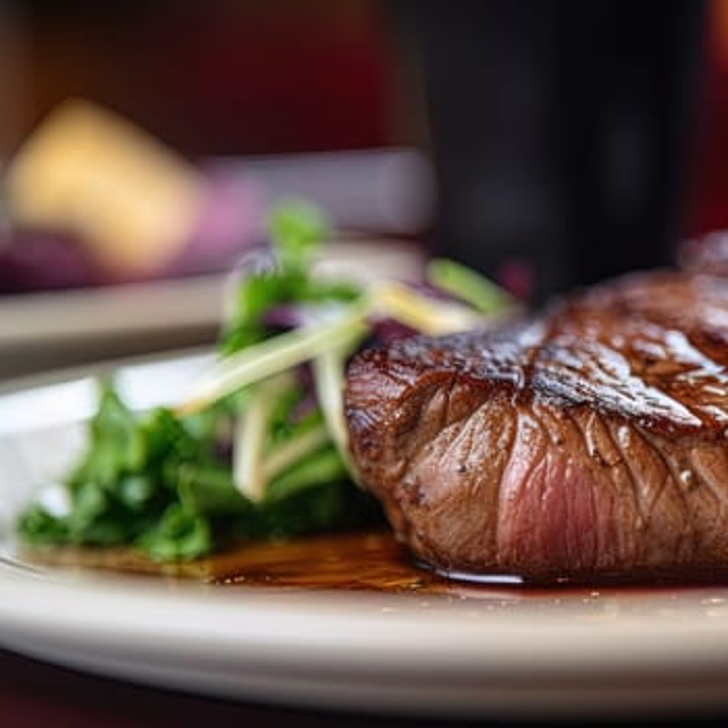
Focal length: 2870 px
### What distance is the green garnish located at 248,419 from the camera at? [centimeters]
45.3 cm

